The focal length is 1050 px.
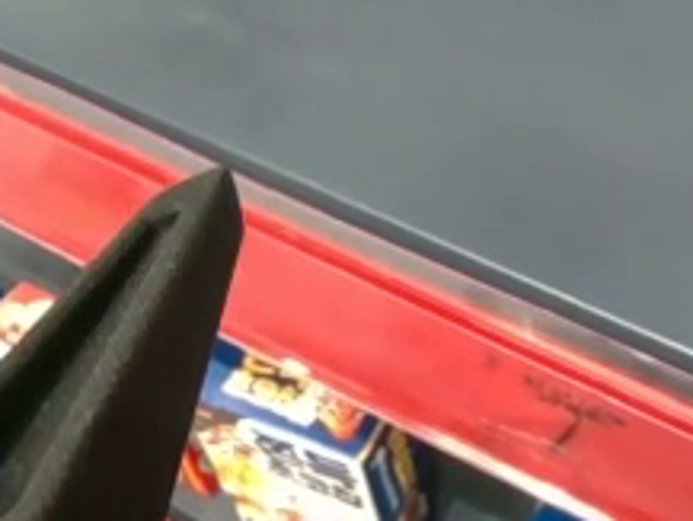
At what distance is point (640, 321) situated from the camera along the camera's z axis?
0.252 meters

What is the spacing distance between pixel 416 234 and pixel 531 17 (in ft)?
0.292

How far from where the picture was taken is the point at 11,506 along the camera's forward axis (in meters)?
0.088

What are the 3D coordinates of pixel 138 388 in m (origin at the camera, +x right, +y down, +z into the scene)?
(-0.018, 0.012, 0.100)

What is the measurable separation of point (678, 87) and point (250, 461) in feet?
1.133

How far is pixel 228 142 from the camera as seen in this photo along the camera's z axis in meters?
0.305

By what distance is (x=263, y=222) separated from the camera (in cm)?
29.3

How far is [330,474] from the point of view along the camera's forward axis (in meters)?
0.523

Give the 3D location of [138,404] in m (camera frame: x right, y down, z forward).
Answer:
(-0.018, 0.013, 0.100)

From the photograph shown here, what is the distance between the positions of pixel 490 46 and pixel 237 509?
40.3 centimetres

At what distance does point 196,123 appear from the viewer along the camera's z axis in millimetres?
311

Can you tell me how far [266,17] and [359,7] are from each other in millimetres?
28

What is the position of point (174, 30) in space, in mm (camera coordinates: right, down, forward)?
(-51, -70, 336)

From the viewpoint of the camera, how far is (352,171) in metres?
0.292

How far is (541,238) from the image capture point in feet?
0.886

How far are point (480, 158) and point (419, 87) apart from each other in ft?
0.108

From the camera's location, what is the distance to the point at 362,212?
0.284 m

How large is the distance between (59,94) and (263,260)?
82 mm
